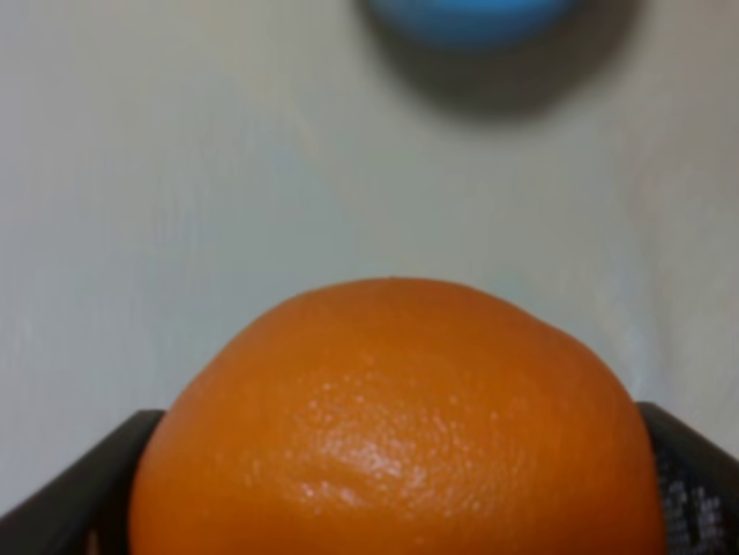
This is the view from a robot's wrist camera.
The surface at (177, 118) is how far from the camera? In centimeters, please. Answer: 27.7
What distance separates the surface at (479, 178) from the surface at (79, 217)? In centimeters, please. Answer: 15.8
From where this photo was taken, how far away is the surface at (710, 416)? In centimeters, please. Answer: 26.9
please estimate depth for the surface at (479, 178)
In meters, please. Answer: 0.271
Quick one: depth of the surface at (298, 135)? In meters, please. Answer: 0.273
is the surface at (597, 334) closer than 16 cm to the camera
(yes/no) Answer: No.
